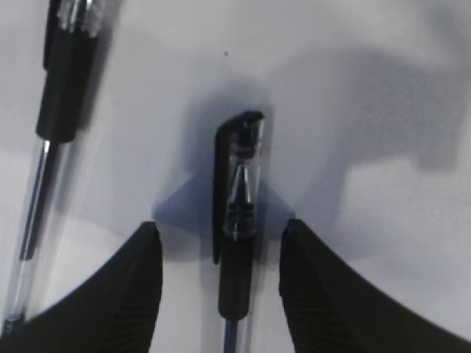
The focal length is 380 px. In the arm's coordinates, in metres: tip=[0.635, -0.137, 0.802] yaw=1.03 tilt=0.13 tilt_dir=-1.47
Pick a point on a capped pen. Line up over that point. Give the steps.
Capped pen: at (239, 214)
Going straight down, the gripper lands at: (218, 232)
Error right in the image ~ 0.007 m
Error up in the image ~ 0.012 m
Image right, in the arm's axes = (cos(yaw), sin(yaw)) = (cos(1.03), sin(1.03)) = (0.515, 0.857)
Image up, in the arm's axes = (-sin(yaw), cos(yaw)) = (-0.857, 0.515)
Move = error right * image right + error up * image up = 0.007 * (0.515, 0.857) + 0.012 * (-0.857, 0.515) = (-0.007, 0.012) m
Target = tip + move = (0.635, -0.137) + (-0.007, 0.012) = (0.628, -0.125) m
Length of the move = sqrt((-0.007)**2 + 0.012**2) = 0.014 m
Already lined up (within 0.02 m)? 0.014 < 0.02, so yes
